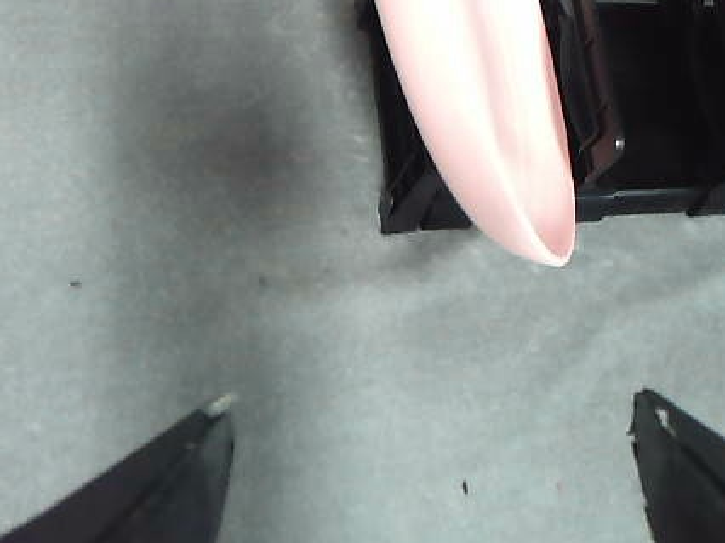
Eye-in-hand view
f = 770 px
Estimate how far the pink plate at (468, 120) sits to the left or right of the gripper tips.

right: 0.9 cm

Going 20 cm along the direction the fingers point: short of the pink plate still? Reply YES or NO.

NO

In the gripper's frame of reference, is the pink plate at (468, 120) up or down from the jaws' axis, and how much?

up: 2.4 cm

